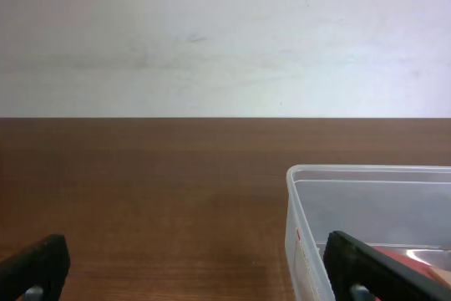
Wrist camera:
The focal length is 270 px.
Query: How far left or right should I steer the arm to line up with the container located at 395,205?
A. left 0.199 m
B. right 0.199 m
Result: B. right 0.199 m
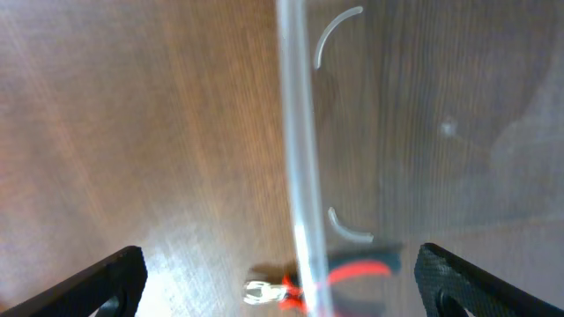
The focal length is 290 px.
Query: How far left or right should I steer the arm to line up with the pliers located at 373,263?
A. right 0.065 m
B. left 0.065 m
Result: A. right 0.065 m
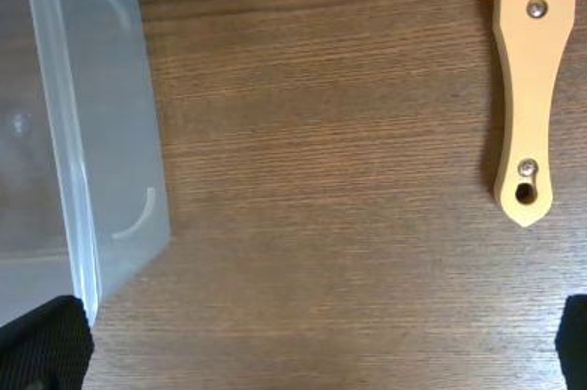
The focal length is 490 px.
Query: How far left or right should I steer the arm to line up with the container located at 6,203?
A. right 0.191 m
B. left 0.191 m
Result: B. left 0.191 m
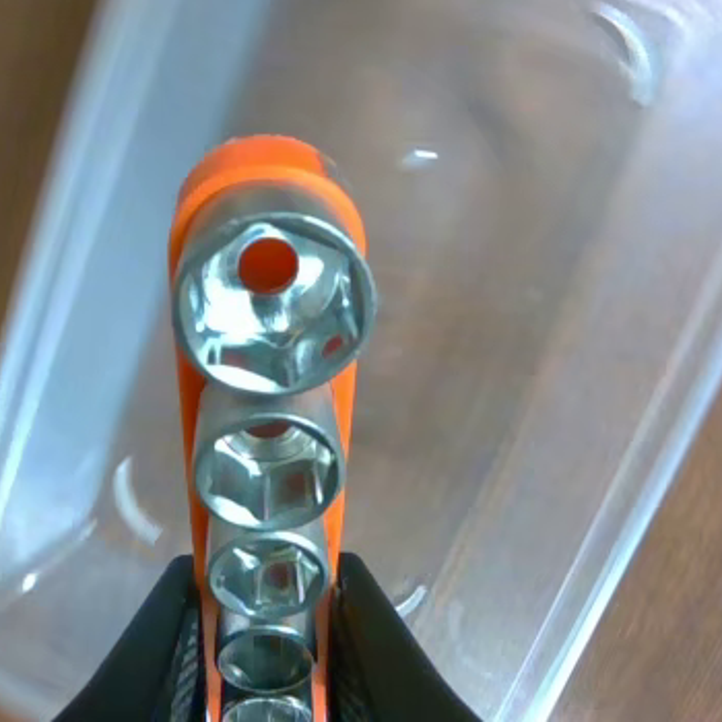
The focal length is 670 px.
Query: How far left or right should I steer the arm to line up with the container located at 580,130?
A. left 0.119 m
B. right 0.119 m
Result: B. right 0.119 m
